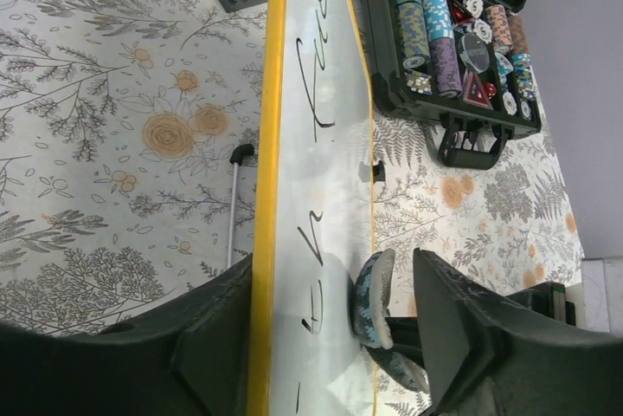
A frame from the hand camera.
1. Relative to my fingertips, how far to the side is the glossy whiteboard at <307, 218>? Tell me briefly.
Looks like 1.6 centimeters left.
2. How much more must the gripper move forward for its fingers to be level with the glossy whiteboard at <307, 218>? Tell me briefly.
The glossy whiteboard at <307, 218>: 1.5 centimeters.
